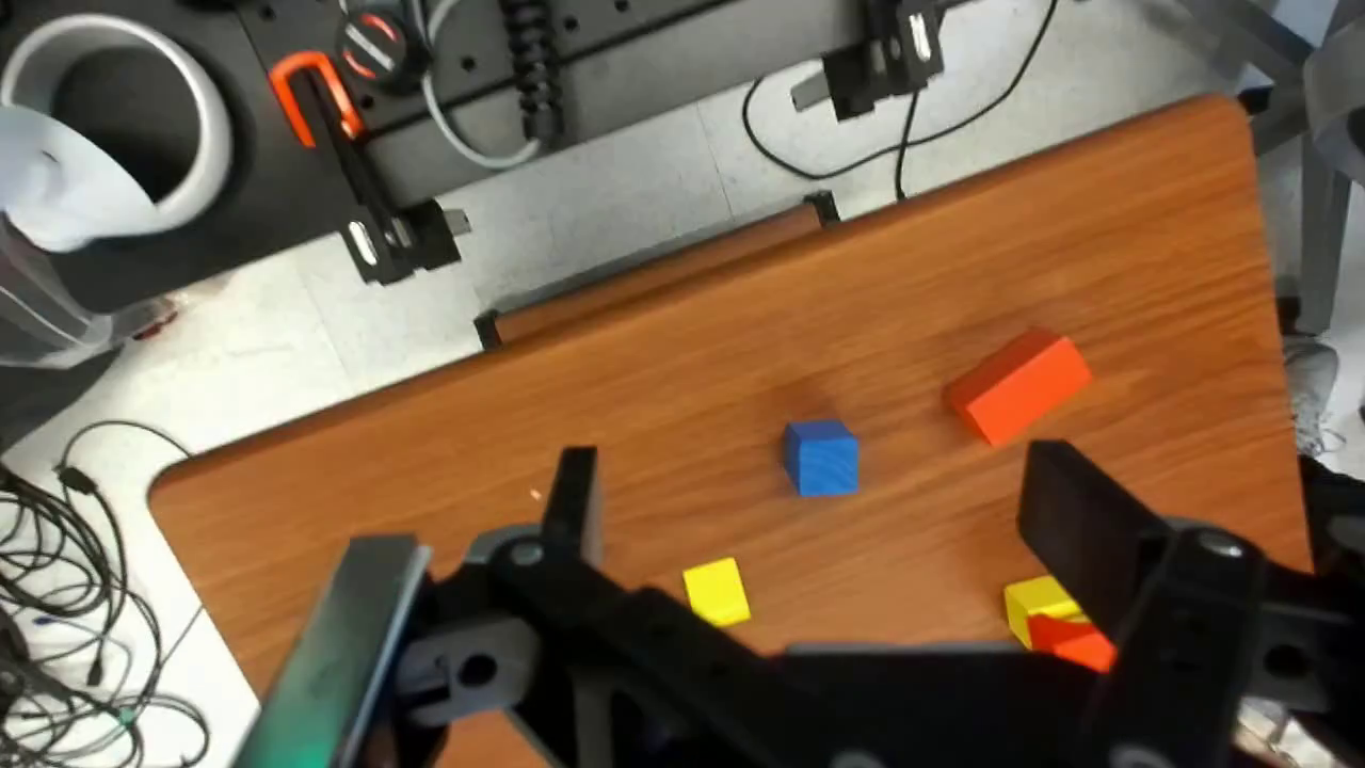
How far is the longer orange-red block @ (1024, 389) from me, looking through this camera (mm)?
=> It's 401 mm away.
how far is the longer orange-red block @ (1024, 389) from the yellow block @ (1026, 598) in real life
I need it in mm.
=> Looks like 131 mm.
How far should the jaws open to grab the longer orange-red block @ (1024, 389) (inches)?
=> Best guess: 1.6 in.
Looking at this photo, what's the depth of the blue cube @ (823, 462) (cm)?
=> Somewhere near 40.0 cm.
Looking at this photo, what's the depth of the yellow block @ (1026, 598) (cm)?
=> It's about 44.8 cm away.
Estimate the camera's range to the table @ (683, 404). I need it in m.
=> 0.417 m.
